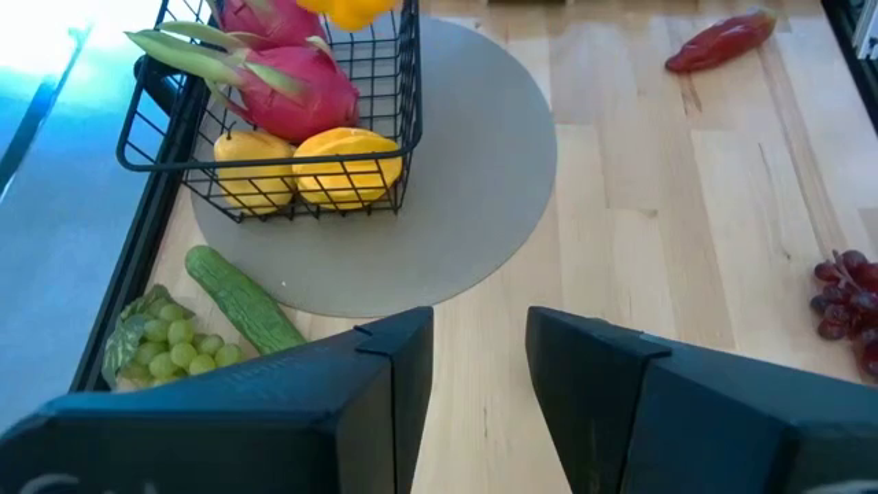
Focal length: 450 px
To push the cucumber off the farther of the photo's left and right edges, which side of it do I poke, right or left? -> left
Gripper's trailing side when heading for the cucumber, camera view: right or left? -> right
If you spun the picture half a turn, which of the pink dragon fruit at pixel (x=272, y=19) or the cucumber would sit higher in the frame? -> the cucumber
